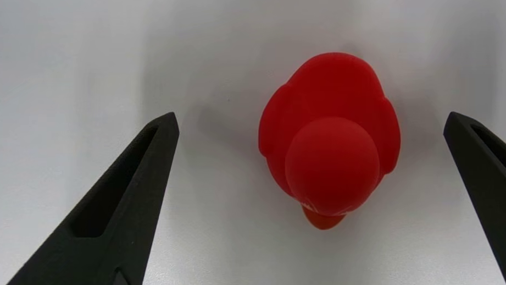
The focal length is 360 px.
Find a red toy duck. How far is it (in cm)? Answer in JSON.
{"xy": [329, 125], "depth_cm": 10.2}
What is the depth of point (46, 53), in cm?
13.6
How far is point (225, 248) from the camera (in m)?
0.134
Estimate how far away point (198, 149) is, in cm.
13.5
